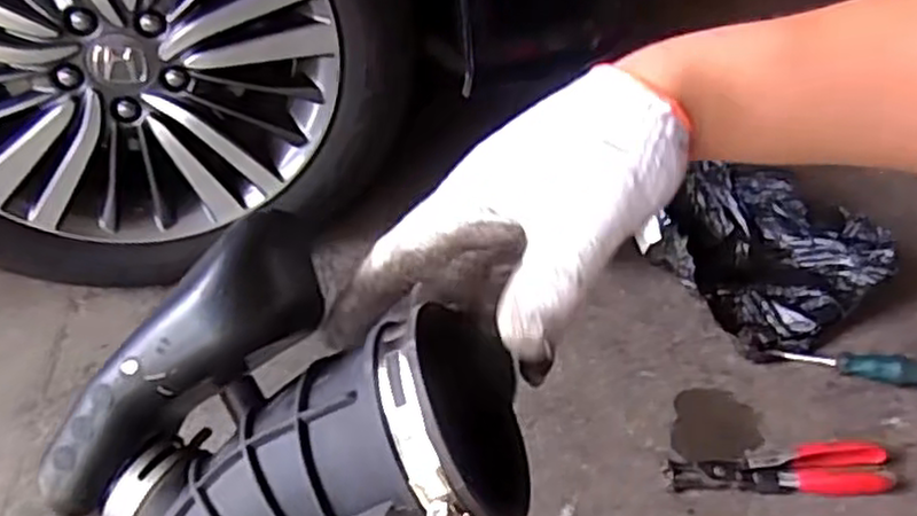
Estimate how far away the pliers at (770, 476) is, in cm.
77.8
